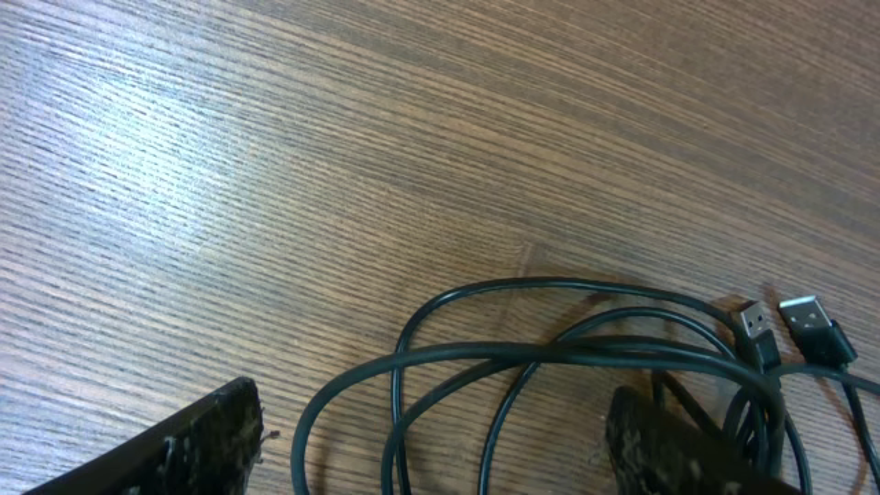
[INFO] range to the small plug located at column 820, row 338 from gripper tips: 6.6 inches
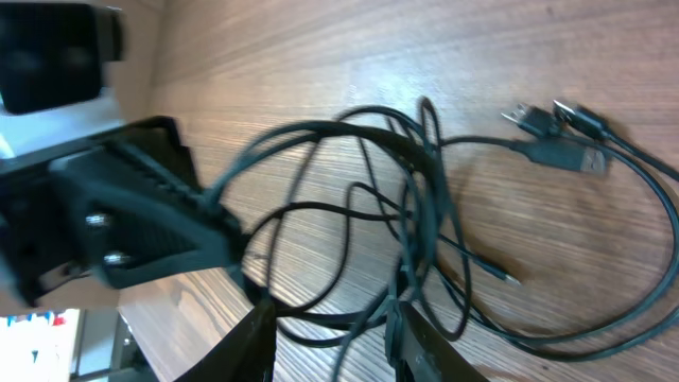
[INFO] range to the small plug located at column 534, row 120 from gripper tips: 7.0 inches
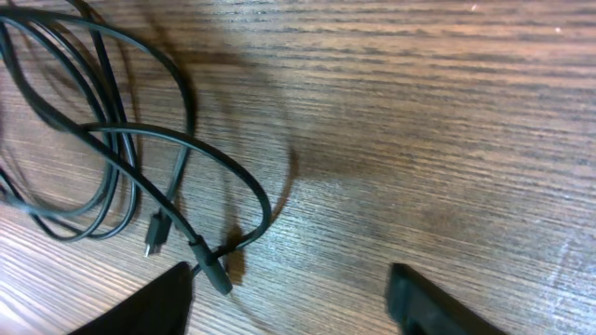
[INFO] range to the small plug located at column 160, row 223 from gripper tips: 3.6 inches
